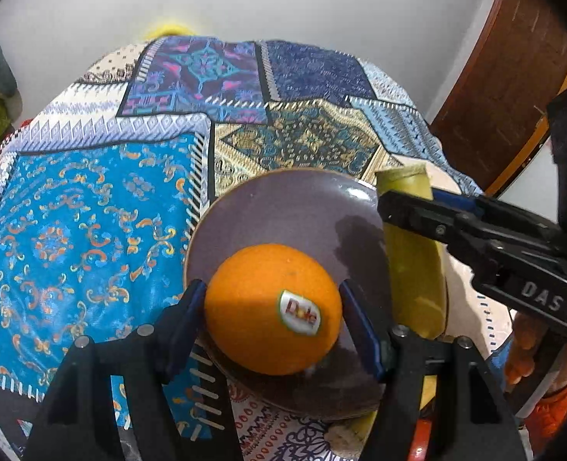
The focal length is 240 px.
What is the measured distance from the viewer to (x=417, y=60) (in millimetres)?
1168

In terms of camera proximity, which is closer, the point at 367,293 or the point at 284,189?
the point at 367,293

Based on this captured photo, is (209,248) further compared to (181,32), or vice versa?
(181,32)

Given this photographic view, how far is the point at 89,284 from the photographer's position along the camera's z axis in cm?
11.4

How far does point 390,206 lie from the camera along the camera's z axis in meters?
0.114

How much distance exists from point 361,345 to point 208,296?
0.065 m

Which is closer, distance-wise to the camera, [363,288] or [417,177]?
[417,177]

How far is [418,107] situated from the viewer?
1620mm

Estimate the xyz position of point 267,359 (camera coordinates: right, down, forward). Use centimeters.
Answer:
(-0.6, 5.2, 8.6)

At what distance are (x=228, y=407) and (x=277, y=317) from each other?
0.239 feet

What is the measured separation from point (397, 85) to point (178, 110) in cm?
43.5

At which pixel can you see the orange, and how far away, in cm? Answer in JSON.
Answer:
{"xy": [271, 309], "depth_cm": 8.3}

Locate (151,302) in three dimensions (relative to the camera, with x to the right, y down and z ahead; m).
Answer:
(-0.077, 0.043, 0.119)

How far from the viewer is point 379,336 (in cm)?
7.2

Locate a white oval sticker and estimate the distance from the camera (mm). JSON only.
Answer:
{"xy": [300, 313], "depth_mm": 84}

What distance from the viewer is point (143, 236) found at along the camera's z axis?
0.144 meters

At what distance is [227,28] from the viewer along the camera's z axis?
0.771 m

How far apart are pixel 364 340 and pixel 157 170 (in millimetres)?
201

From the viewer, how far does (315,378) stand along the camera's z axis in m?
0.118
